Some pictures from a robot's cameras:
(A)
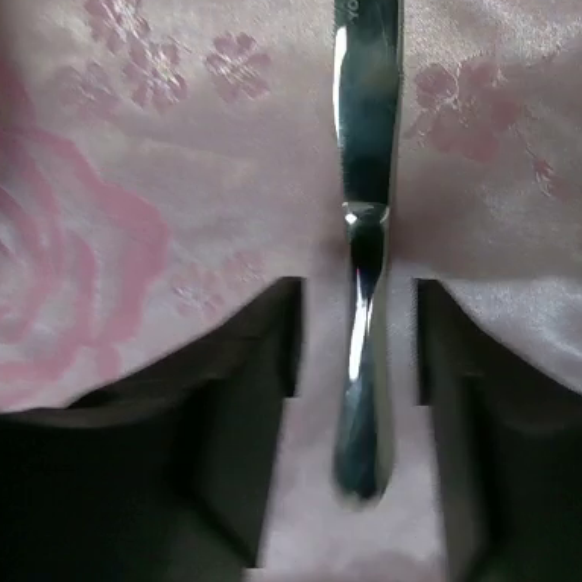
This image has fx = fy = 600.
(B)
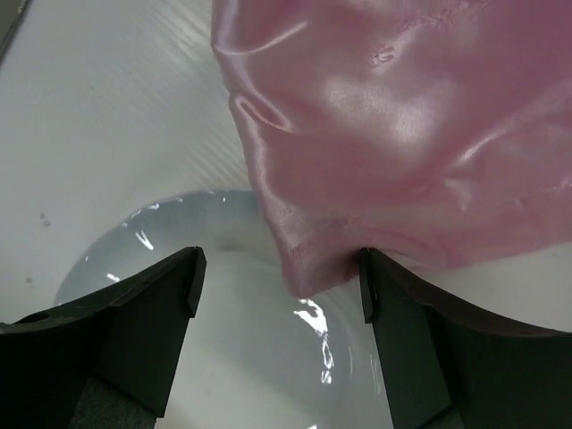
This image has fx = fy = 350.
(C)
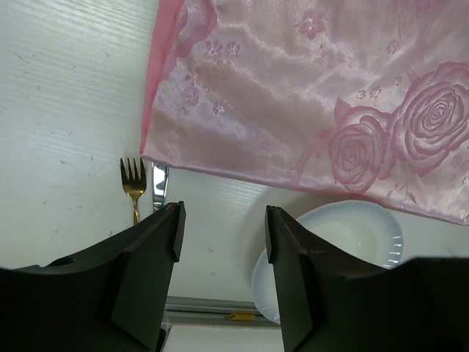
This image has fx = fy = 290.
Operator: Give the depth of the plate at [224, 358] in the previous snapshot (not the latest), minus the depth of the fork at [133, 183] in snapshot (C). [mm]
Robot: -86
